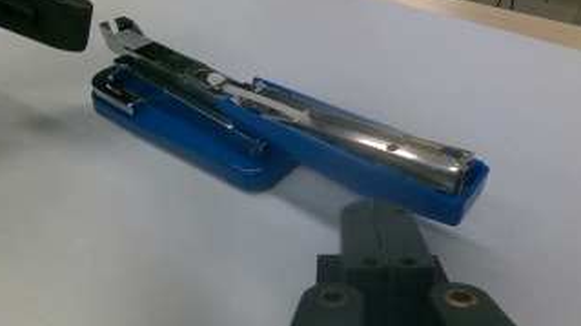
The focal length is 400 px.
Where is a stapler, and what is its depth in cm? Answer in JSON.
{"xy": [288, 142], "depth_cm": 15.9}
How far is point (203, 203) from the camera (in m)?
0.173
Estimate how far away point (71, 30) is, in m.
0.182
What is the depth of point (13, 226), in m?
0.164
